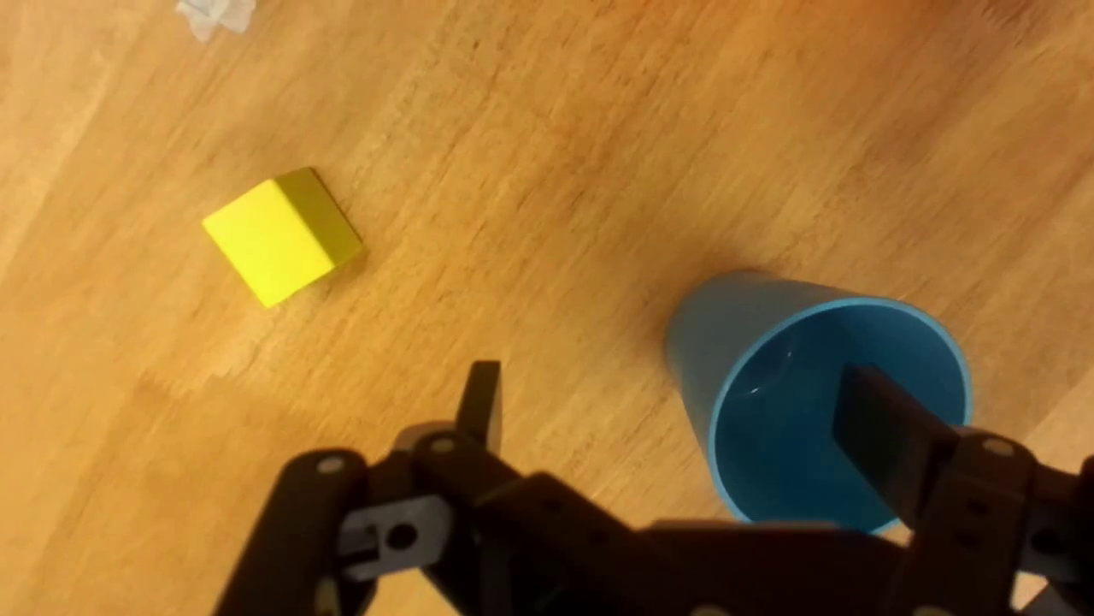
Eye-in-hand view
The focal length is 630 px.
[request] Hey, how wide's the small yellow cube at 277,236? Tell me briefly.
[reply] Around 4.1 centimetres across.
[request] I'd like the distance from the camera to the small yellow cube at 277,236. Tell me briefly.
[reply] Approximately 20.3 centimetres.
